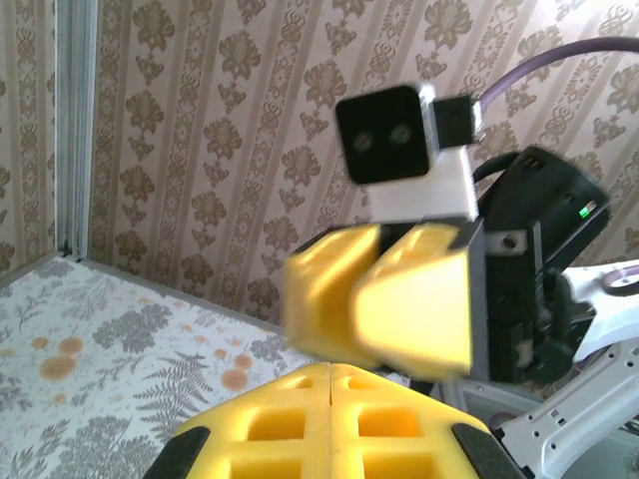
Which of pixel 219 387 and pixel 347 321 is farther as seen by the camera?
pixel 219 387

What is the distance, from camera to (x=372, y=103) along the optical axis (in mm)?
172

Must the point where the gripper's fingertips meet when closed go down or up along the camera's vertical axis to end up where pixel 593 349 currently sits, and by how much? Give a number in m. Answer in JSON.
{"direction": "down", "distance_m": 0.050}

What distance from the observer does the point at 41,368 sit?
1.688 feet

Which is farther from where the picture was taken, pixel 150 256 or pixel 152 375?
pixel 150 256

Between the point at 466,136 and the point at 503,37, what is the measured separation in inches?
19.52

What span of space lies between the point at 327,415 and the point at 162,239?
0.76 metres

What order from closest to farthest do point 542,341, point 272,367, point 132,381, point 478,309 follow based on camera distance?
point 478,309, point 542,341, point 132,381, point 272,367

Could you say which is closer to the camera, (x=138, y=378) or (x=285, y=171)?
(x=138, y=378)

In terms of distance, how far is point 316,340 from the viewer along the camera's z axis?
0.11 m

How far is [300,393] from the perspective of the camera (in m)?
0.07

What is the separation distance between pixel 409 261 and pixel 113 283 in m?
0.71

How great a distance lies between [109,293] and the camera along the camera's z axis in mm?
673

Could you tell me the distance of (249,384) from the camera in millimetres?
597

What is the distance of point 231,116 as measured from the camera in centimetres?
64.4

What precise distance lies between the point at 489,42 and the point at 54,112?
2.287 ft

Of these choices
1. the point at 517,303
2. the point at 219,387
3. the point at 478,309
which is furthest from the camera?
the point at 219,387

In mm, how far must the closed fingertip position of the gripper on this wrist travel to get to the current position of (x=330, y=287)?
32

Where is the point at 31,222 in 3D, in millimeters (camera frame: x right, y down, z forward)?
(-513, -32, 678)

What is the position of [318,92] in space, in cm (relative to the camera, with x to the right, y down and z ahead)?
(-0.8, -23.2, 61.0)

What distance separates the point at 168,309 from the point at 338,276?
24.90 inches

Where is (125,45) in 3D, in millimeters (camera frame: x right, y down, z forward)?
(-318, -314, 620)

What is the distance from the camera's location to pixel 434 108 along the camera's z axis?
0.542 feet

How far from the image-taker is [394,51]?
1.876ft

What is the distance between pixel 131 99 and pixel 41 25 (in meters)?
0.15

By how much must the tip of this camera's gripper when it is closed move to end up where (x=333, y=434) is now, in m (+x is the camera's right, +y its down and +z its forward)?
(0.000, -0.003, -0.032)

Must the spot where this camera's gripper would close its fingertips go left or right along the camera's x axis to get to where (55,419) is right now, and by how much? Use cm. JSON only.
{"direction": "left", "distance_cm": 32.4}
